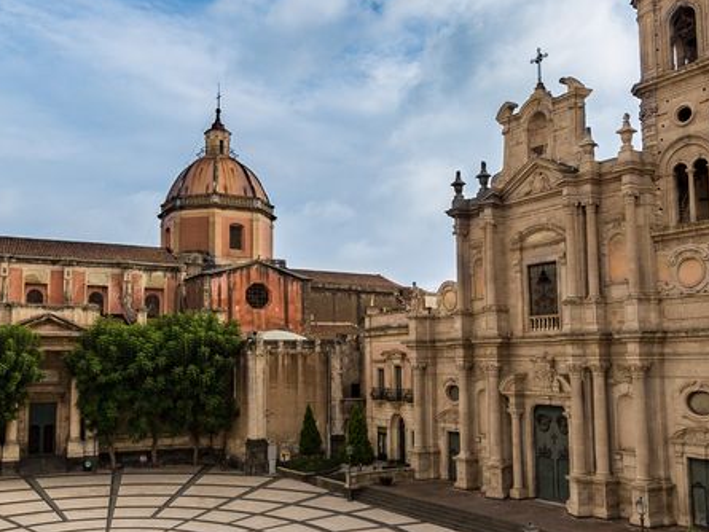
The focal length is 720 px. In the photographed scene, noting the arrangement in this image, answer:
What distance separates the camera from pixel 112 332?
38.0m

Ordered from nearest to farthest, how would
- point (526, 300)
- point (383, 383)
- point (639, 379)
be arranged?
point (639, 379), point (526, 300), point (383, 383)

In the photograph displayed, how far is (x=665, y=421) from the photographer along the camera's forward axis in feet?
84.6

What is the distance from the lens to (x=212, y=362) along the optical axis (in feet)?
129

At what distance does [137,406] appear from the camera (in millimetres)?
37845

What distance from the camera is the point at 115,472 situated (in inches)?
1471

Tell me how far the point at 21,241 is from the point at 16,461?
16650 mm

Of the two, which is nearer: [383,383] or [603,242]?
[603,242]

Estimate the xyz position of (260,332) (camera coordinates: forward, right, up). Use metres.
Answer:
(42.04, -5.62, -3.94)

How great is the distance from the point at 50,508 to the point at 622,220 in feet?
84.7

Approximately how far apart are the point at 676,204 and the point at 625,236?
203 cm

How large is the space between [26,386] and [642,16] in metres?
33.3

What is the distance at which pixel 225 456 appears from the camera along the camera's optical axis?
41083 mm

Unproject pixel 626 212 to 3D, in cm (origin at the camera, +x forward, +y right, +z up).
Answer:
(2717, 997, 193)

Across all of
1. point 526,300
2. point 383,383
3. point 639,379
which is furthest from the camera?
point 383,383

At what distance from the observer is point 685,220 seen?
26535 mm

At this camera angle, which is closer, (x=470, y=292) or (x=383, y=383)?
(x=470, y=292)

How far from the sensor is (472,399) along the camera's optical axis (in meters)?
31.9

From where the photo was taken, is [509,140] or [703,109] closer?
[703,109]

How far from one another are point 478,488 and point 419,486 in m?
2.71

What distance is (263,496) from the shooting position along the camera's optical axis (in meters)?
32.5

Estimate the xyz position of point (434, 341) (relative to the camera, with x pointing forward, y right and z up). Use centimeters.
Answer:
(3400, 369, -360)

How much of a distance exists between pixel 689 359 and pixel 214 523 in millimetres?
18300
